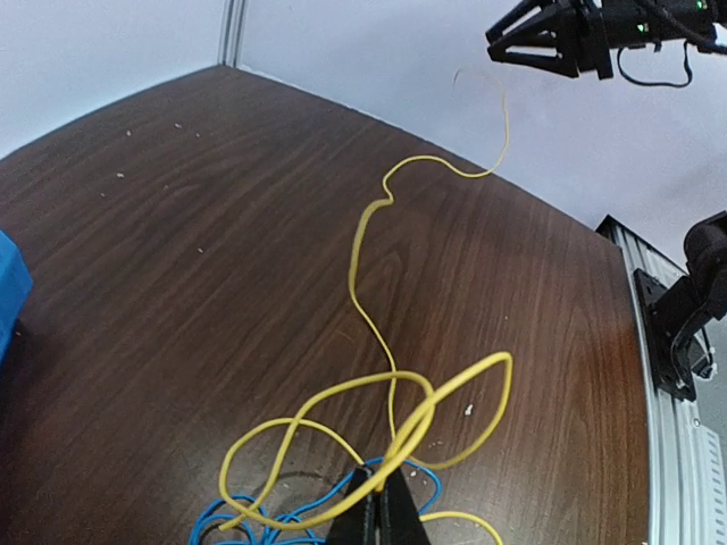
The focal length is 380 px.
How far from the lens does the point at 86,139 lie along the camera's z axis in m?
0.320

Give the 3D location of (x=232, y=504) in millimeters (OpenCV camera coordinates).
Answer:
(-70, 109, 159)

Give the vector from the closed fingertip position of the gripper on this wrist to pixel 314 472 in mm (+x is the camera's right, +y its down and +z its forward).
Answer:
(-33, 48, 93)

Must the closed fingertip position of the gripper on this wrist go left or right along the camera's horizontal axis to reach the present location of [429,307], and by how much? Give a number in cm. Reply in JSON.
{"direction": "right", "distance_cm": 4.3}

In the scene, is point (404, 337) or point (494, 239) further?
point (494, 239)

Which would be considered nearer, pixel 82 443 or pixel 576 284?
pixel 82 443

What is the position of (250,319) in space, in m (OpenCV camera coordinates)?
(-0.080, 0.023, 0.240)

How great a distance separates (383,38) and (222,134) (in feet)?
0.942

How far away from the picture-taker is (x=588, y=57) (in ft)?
0.782

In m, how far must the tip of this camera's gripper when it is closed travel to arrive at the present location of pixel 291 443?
0.116

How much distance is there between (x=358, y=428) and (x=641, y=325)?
355mm

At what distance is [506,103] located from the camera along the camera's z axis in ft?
1.574

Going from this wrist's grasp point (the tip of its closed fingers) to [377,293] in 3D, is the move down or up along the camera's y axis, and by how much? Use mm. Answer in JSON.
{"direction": "up", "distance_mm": 46}

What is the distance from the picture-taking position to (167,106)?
1.327 feet

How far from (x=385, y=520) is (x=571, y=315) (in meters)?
0.334

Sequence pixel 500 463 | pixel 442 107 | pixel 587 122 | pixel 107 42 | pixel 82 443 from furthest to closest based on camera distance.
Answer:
pixel 442 107 → pixel 587 122 → pixel 107 42 → pixel 500 463 → pixel 82 443

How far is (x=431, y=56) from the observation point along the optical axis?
479 mm

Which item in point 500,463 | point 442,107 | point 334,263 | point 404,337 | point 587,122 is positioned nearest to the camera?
point 500,463

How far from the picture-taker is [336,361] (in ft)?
0.781

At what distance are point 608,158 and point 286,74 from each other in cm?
53.2

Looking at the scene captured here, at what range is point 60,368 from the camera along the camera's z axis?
174 mm

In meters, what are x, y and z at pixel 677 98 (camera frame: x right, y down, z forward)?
(0.420, -0.256, 0.368)

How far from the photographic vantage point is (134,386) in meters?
0.185

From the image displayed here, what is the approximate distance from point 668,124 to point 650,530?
1.653ft

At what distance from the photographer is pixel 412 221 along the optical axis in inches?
14.27

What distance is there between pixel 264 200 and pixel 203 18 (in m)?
0.427

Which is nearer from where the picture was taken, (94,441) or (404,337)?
(94,441)
